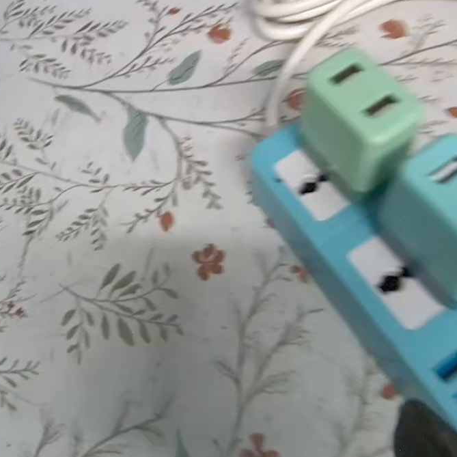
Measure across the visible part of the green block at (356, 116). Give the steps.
Actual size ≈ 4.3 cm
Edges: (318, 162), (390, 77)
Apparent size = √((390 − 318)² + (162 − 77)²) = 111 px
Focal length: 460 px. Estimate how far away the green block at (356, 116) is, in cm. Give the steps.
Depth = focal length × actual size / apparent size = 460 × 4.3 / 111 = 17.8 cm
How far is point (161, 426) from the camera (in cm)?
19.6
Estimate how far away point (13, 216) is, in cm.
26.7
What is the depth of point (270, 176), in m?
0.212
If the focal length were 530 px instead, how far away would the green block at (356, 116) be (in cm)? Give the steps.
Depth = focal length × actual size / apparent size = 530 × 4.3 / 111 = 20.5 cm
